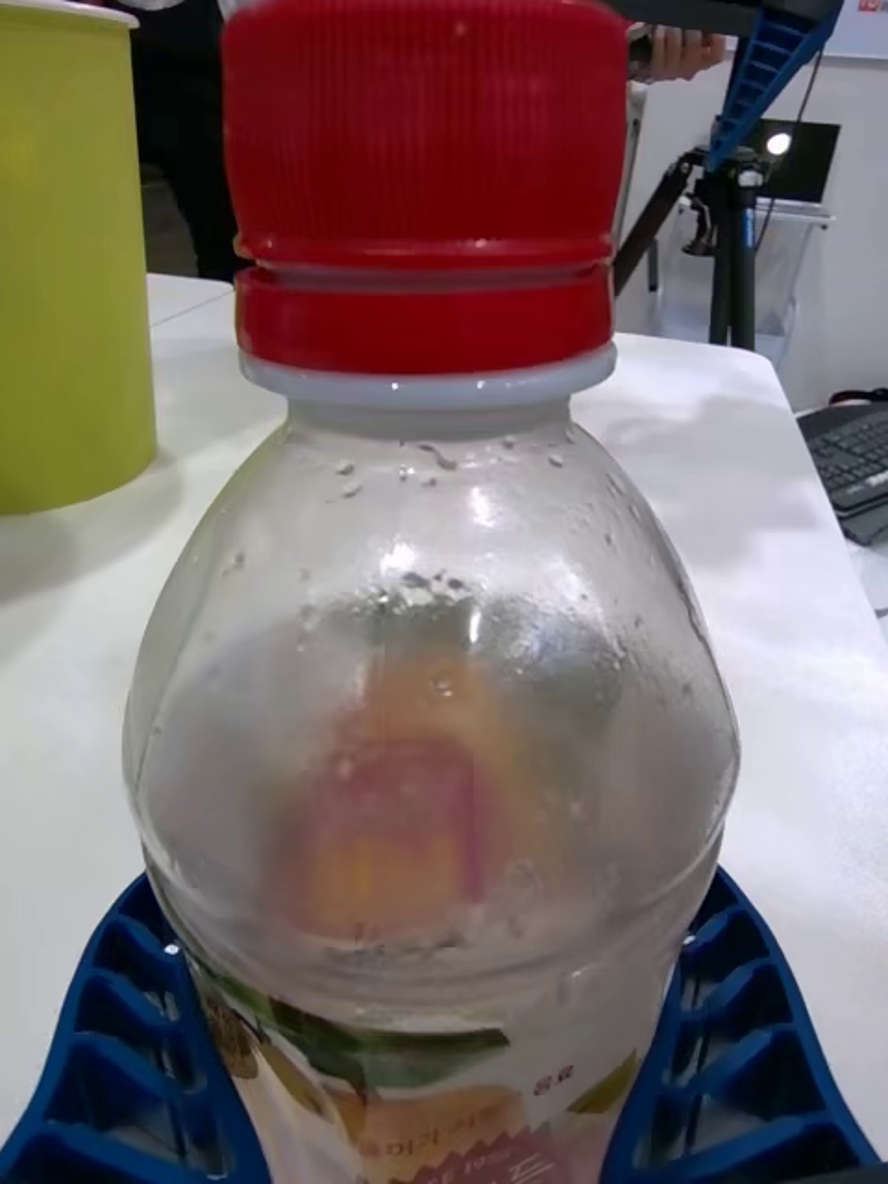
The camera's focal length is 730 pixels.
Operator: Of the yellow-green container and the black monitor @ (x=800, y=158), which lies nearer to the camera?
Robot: The yellow-green container
